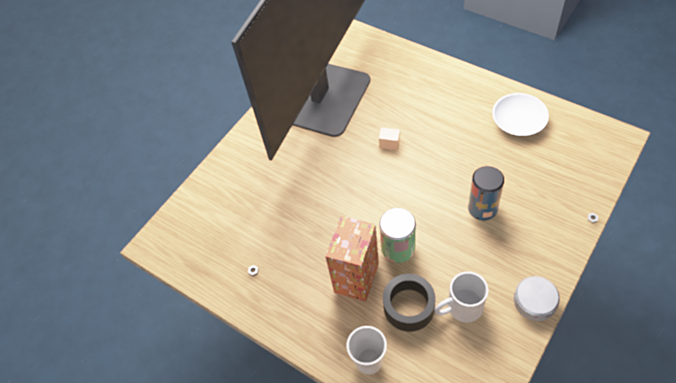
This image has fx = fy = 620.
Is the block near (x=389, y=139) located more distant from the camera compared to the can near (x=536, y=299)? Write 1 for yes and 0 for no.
1
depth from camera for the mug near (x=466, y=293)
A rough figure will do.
Approx. 126cm
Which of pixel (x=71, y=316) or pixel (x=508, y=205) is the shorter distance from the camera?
Pixel (x=508, y=205)
